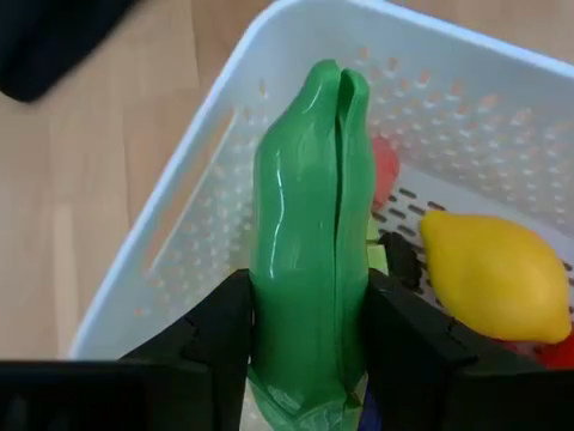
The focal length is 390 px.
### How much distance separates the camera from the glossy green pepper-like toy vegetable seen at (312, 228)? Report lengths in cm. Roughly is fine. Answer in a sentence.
The glossy green pepper-like toy vegetable seen at (312, 228) has a depth from the camera of 9 cm.

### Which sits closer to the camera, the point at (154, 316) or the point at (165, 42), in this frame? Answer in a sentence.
Of the two, the point at (154, 316) and the point at (165, 42), the one nearest the camera is the point at (154, 316).

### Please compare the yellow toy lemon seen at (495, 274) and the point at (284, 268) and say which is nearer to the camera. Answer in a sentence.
Of the yellow toy lemon seen at (495, 274) and the point at (284, 268), the lower depth value goes to the point at (284, 268).

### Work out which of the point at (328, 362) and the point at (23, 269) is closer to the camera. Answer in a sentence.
Of the point at (328, 362) and the point at (23, 269), the lower depth value goes to the point at (328, 362).

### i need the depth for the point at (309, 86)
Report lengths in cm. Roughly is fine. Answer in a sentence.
The distance between the lens and the point at (309, 86) is 9 cm.

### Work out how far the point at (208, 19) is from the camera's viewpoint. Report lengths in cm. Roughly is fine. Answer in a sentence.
Along the camera's viewing axis, the point at (208, 19) is 22 cm out.

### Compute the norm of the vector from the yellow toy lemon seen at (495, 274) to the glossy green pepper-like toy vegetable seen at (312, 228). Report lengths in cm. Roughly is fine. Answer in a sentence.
The segment joining the yellow toy lemon seen at (495, 274) and the glossy green pepper-like toy vegetable seen at (312, 228) has a length of 8 cm.

